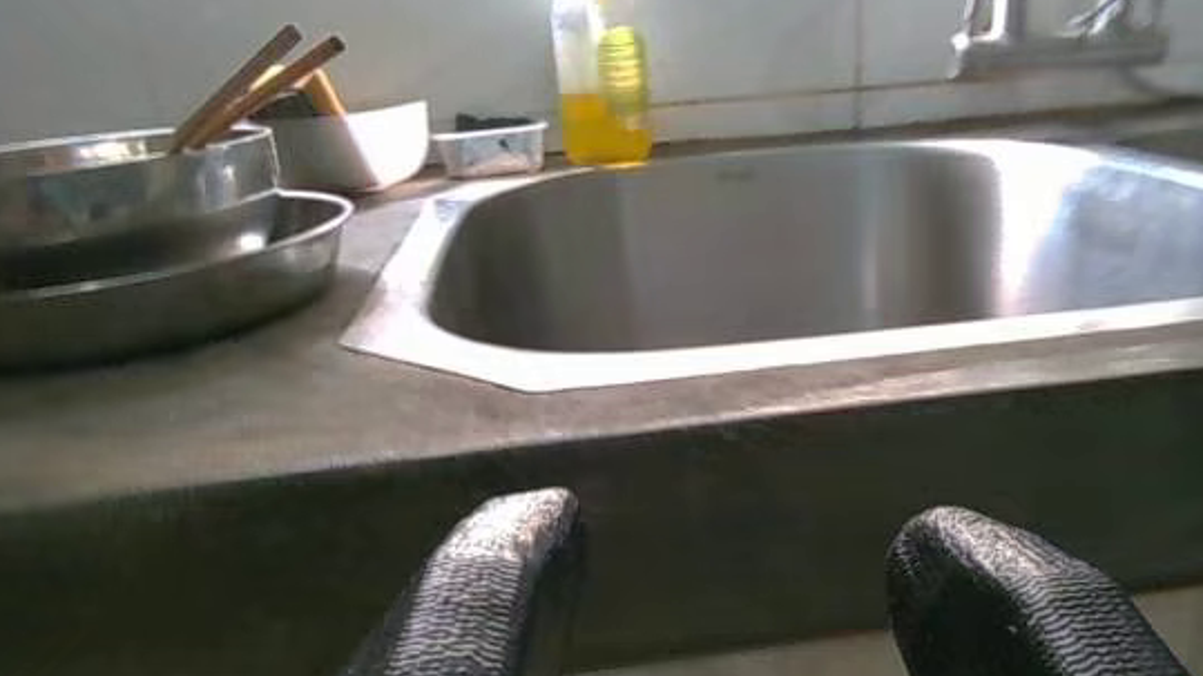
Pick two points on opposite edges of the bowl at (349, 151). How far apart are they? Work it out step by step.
Real size ≈ 5.0 cm
Edge pixels: (345, 114), (354, 189)
Apparent size = √((354 − 345)² + (189 − 114)²) = 76 px
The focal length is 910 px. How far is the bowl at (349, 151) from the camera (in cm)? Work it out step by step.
Depth = focal length × real size ÷ apparent size = 910 × 5.0 ÷ 76 = 59.9 cm
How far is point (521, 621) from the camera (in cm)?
7.0
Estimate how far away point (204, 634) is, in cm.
24.4
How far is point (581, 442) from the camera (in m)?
0.237
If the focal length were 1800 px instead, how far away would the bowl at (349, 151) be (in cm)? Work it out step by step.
Depth = focal length × real size ÷ apparent size = 1800 × 5.0 ÷ 76 = 118.4 cm
